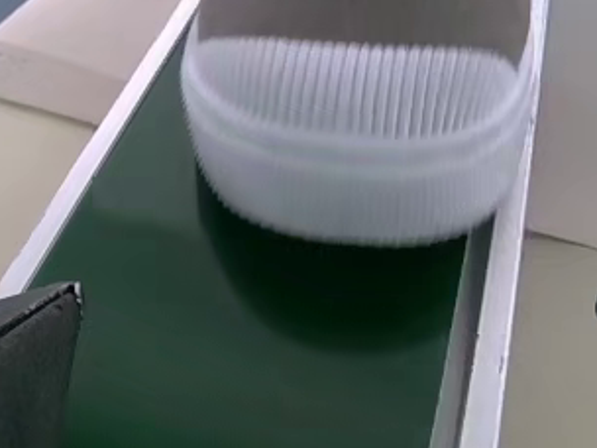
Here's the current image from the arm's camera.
How far is it from the grey canvas shoe near [362, 34] over to the spot at [142, 111]? Report lengths in cm.
6.5 cm
Guess how far the grey canvas shoe near [362, 34] is from the lens. Report lengths in cm.
13.6 cm
From the camera, how far is the spot at [150, 187]? Report lengths in cm.
16.0 cm
